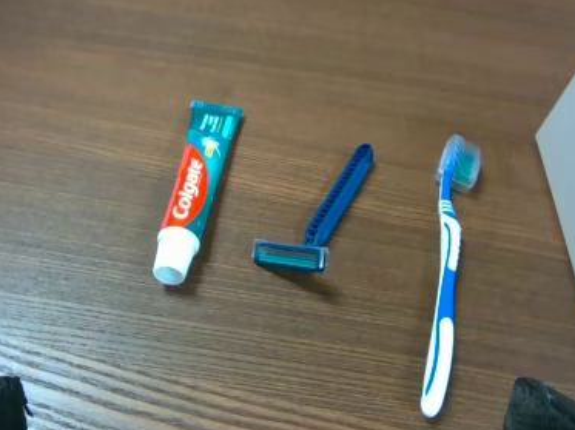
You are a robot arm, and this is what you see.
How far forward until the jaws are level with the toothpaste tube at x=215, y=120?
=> 245 mm.
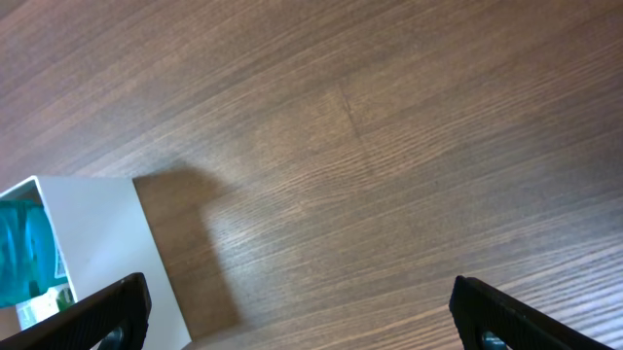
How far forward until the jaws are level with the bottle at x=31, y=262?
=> 109 mm.
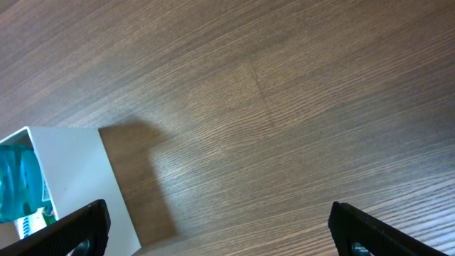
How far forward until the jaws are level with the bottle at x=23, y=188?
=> 110 mm.
